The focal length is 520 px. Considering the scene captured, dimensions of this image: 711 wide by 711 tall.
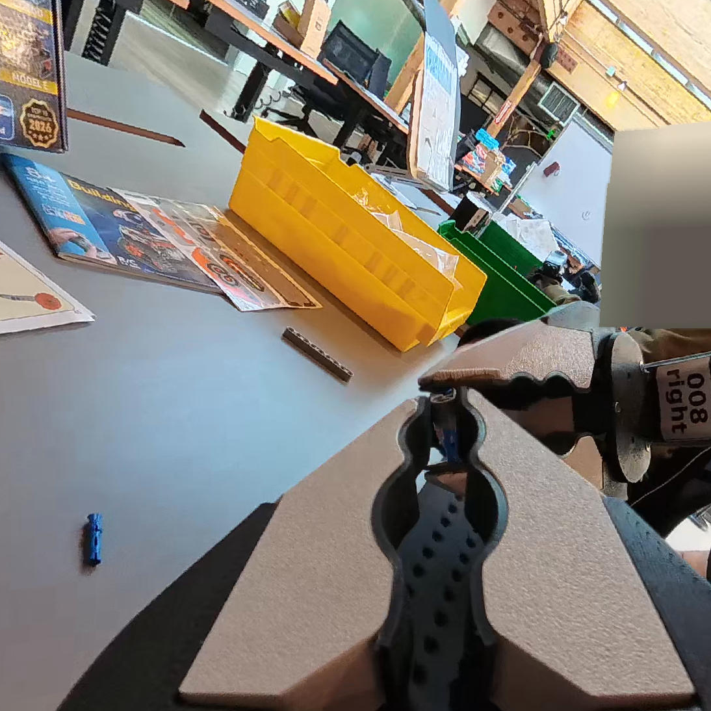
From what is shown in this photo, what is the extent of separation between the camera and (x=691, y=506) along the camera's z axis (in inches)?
40.14

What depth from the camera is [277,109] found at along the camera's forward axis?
534.6 centimetres

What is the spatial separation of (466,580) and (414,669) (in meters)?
0.09

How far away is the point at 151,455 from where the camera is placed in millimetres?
298

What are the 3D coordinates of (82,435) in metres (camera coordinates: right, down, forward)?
(-0.131, 0.044, 0.286)

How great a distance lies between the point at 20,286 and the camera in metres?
0.36

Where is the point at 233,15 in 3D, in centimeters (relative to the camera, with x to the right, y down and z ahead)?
(-43.4, -130.9, 248.8)

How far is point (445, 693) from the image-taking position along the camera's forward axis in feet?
0.75

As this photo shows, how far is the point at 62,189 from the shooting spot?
1.567 ft

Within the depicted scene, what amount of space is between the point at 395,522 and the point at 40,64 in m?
0.48

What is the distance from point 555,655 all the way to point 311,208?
606 mm

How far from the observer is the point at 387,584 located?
0.07m

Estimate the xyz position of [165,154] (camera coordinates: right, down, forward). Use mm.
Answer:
(-206, -220, 707)

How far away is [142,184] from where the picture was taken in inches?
23.35

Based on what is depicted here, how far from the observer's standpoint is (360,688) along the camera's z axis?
6.4 centimetres
